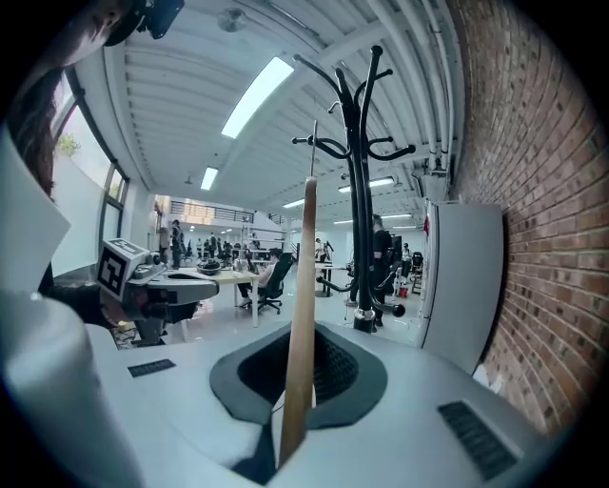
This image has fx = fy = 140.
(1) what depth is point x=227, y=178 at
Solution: 338.2 cm.
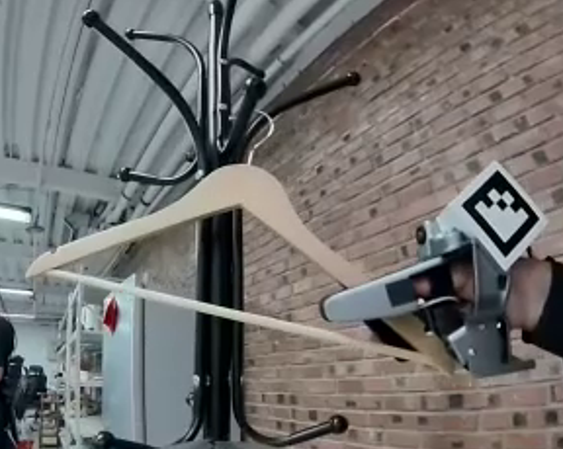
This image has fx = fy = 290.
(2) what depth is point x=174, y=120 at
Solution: 177.3 cm.
